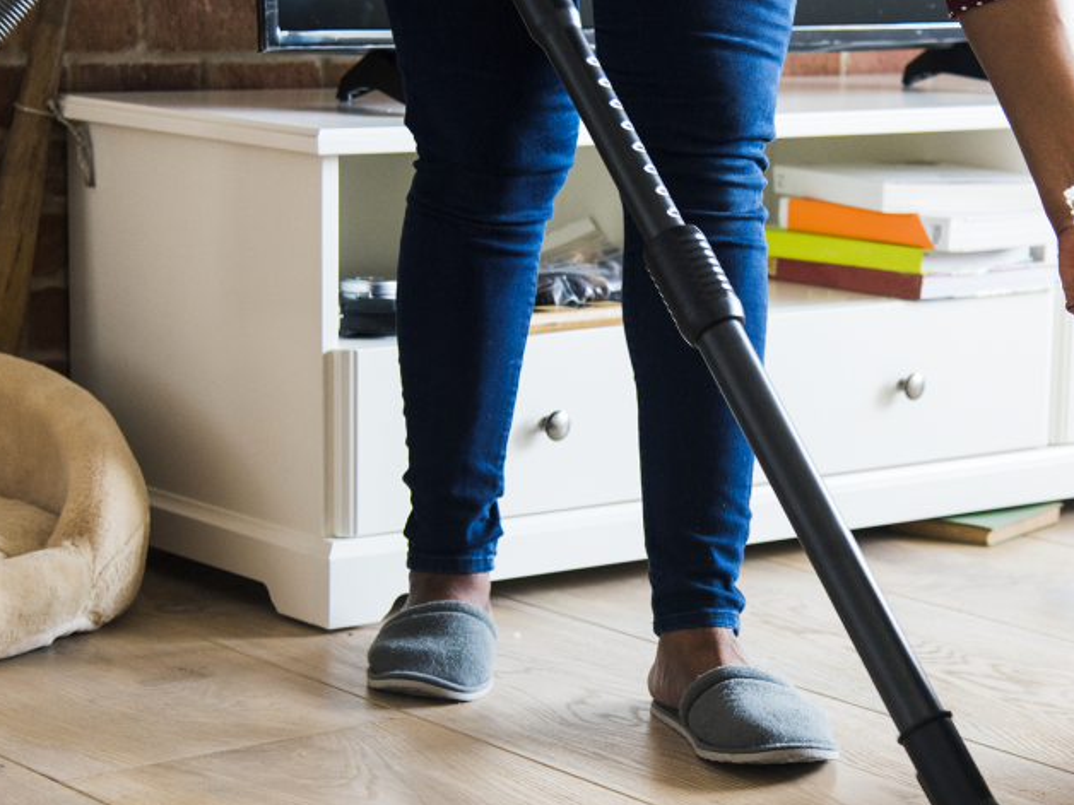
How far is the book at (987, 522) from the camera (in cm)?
219.1
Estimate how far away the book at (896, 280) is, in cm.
221.3
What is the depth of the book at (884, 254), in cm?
220.3
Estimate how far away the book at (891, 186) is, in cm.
219.7
